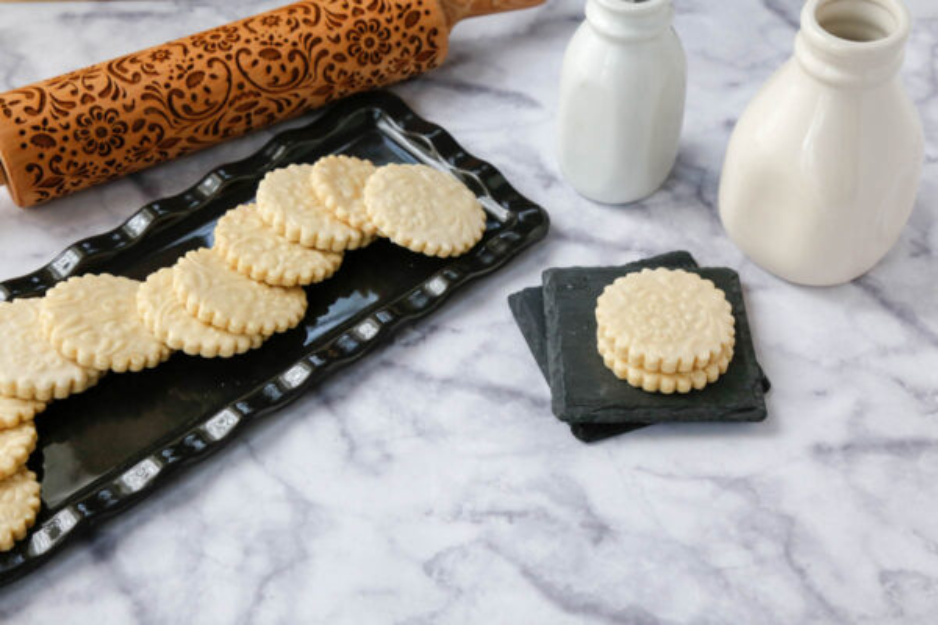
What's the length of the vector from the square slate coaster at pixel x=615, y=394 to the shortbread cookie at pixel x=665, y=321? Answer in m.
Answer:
About 0.041 meters.
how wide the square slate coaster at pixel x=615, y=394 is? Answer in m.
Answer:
About 0.104 meters.
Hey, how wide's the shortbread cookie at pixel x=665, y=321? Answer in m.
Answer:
About 0.064 meters.
